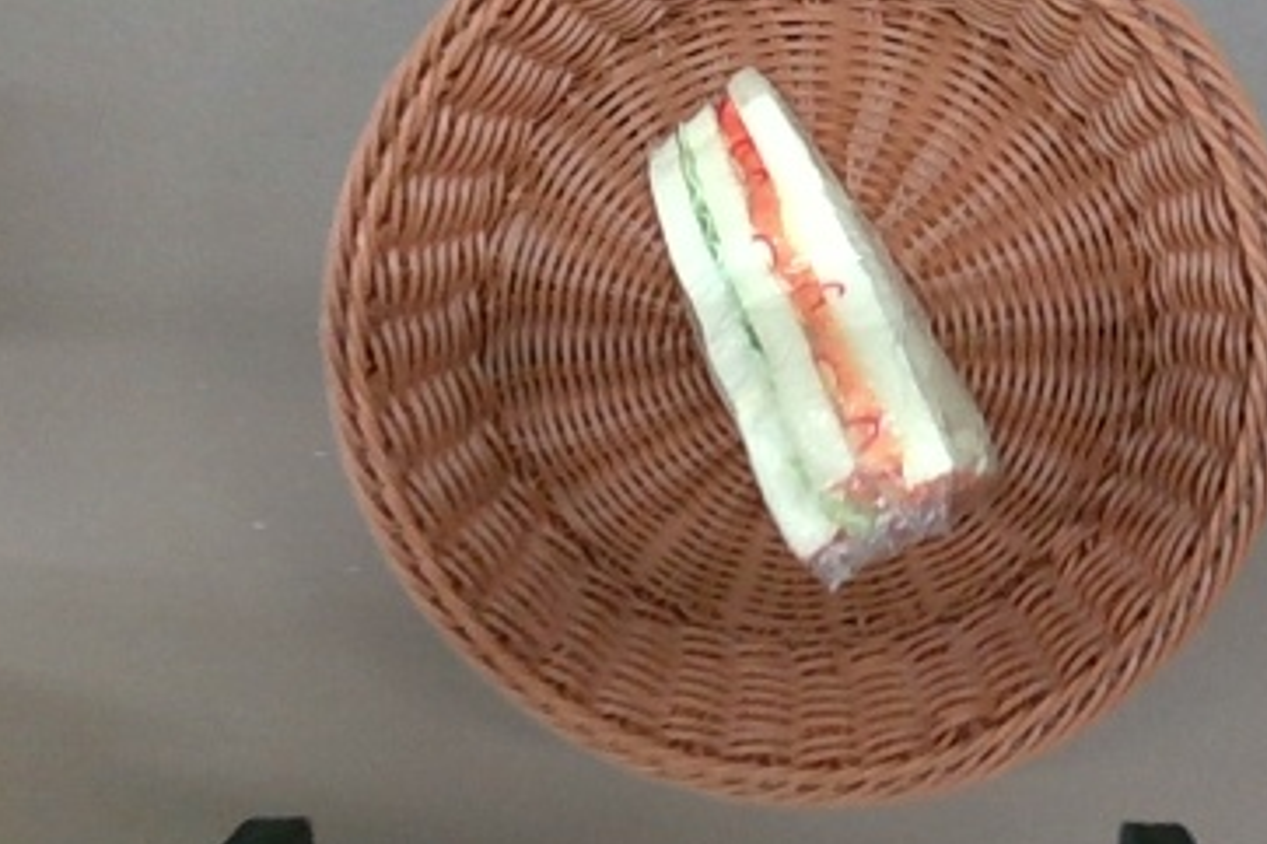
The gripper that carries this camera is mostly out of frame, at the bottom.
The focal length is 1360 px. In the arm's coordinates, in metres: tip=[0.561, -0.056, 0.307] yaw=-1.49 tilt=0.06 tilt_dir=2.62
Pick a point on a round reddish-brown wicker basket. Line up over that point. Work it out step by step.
Round reddish-brown wicker basket: pixel (1023, 110)
Going straight down, the gripper lands at: (799, 459)
Gap right in the image ≈ 0.067 m
Gap up in the image ≈ 0.087 m
Image right, in the arm's axes = (cos(yaw), sin(yaw)) = (cos(-1.49), sin(-1.49)) = (0.081, -0.997)
Image up, in the arm's axes = (-sin(yaw), cos(yaw)) = (0.997, 0.081)
Move = gap right * image right + gap up * image up = 0.067 * (0.081, -0.997) + 0.087 * (0.997, 0.081) = (0.092, -0.060) m
Target = tip + move = (0.561, -0.056) + (0.092, -0.060) = (0.653, -0.116) m
Length of the move = sqrt(0.092^2 + (-0.060)^2) = 0.110 m
Lined up already (within 0.02 m)? 0.110 >= 0.02, so no
